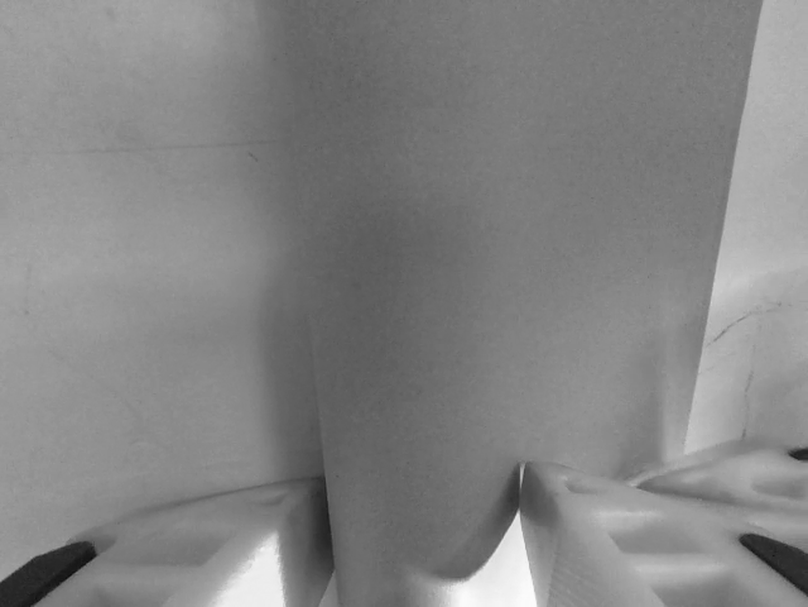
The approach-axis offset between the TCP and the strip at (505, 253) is 0.3 inches.
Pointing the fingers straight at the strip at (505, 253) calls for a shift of 0.6 inches to the right and 1.7 inches up.
